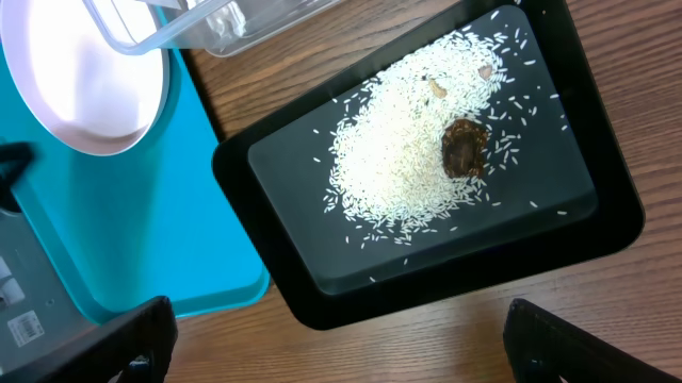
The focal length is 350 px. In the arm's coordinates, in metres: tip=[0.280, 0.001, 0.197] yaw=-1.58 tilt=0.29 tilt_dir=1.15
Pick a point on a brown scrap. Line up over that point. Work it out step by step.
Brown scrap: pixel (465, 137)
Spot straight below the gripper: (405, 159)
Error right in the picture ~ 0.043 m
Error up in the picture ~ 0.021 m
Picture right, in the arm's axes = (cos(yaw), sin(yaw)) = (cos(-1.58), sin(-1.58)) = (-0.009, -1.000)
Picture up, in the arm's axes = (-sin(yaw), cos(yaw)) = (1.000, -0.009)
Move = error right * picture right + error up * picture up = 0.043 * (-0.009, -1.000) + 0.021 * (1.000, -0.009) = (0.021, -0.043) m
Goal = tip + move = (0.280, 0.001) + (0.021, -0.043) = (0.301, -0.042) m
Distance to move = sqrt(0.021**2 + (-0.043)**2) = 0.048 m
Already lined up (within 0.02 m)? 0.048 >= 0.02, so no
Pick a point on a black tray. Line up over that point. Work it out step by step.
Black tray: pixel (503, 248)
Spot straight below the gripper: (405, 159)
Error right in the picture ~ 0.083 m
Error up in the picture ~ -0.066 m
Picture right, in the arm's axes = (cos(yaw), sin(yaw)) = (cos(-1.58), sin(-1.58)) = (-0.009, -1.000)
Picture up, in the arm's axes = (-sin(yaw), cos(yaw)) = (1.000, -0.009)
Move = error right * picture right + error up * picture up = 0.083 * (-0.009, -1.000) + (-0.066) * (1.000, -0.009) = (-0.067, -0.082) m
Goal = tip + move = (0.280, 0.001) + (-0.067, -0.082) = (0.213, -0.081) m
Distance to move = sqrt((-0.067)**2 + (-0.082)**2) = 0.106 m
Already lined up (within 0.02 m)? 0.106 >= 0.02, so no
